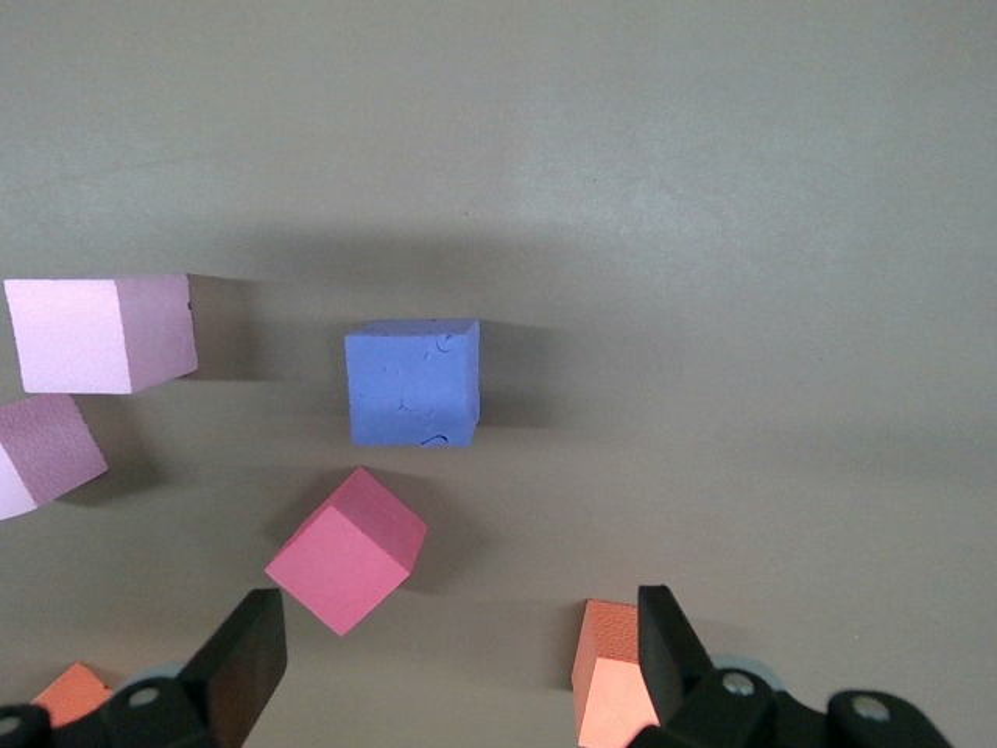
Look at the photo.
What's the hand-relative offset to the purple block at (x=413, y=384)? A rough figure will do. left 3 centimetres; up 4 centimetres; forward 15 centimetres
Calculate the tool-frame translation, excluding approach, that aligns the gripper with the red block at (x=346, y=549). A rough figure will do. left 7 centimetres; down 5 centimetres
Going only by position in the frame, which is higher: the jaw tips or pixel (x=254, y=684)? the jaw tips
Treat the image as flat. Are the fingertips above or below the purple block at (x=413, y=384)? below
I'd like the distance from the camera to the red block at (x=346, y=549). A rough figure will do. 33 centimetres
